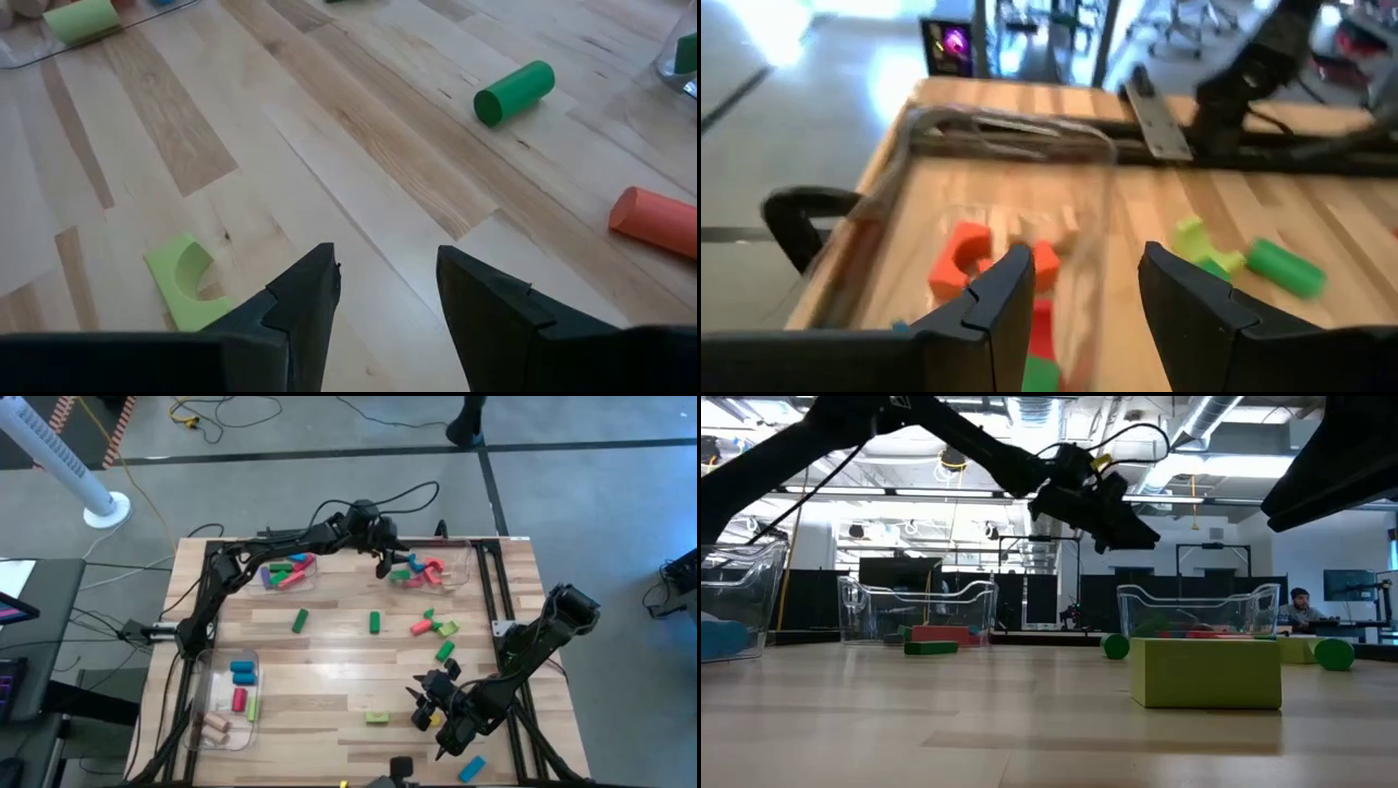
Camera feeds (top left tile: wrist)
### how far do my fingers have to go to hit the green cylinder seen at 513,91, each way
right by 0.110 metres; up by 0.037 metres; forward by 0.184 metres

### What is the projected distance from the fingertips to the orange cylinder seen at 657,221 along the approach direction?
0.095 metres

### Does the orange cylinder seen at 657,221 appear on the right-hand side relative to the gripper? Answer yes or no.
yes

